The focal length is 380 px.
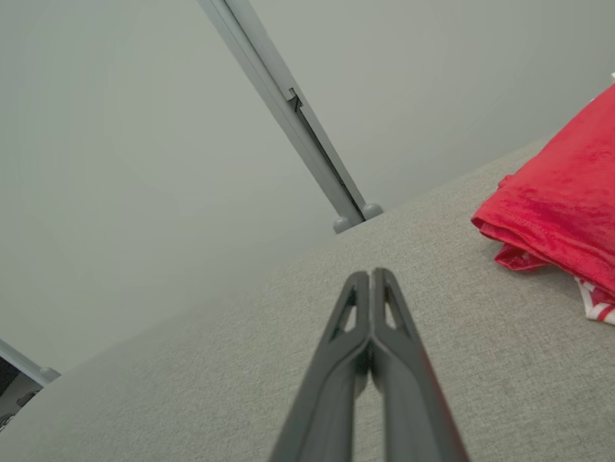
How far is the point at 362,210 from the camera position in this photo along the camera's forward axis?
2.555ft

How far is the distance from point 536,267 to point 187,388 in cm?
30.9

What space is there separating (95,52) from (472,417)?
30.65 inches

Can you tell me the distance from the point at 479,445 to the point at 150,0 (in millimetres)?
742

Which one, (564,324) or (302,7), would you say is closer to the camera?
(564,324)

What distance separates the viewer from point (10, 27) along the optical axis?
0.670m

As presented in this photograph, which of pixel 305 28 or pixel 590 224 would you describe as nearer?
pixel 590 224

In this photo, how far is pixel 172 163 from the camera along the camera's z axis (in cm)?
77.4

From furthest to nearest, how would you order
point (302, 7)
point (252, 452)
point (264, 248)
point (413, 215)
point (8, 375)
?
point (8, 375) → point (264, 248) → point (302, 7) → point (413, 215) → point (252, 452)

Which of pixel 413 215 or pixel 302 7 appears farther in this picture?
pixel 302 7

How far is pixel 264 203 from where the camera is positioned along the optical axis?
31.64 inches

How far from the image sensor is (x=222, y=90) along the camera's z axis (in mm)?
693

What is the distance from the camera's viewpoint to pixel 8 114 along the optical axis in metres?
0.749

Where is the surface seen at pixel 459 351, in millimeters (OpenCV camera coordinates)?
(89, 71, 215)

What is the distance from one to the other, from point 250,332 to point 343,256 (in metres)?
0.115

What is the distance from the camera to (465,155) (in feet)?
2.265

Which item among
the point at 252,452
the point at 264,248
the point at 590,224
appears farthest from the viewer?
the point at 264,248

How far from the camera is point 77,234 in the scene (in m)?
0.876

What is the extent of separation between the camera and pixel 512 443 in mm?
163

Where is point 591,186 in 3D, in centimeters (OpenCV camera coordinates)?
(15.1, -2.3, 18.0)

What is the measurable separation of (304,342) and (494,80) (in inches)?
22.47

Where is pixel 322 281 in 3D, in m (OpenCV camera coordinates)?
(0.015, 0.050, 0.373)

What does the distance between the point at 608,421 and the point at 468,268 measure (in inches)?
5.05
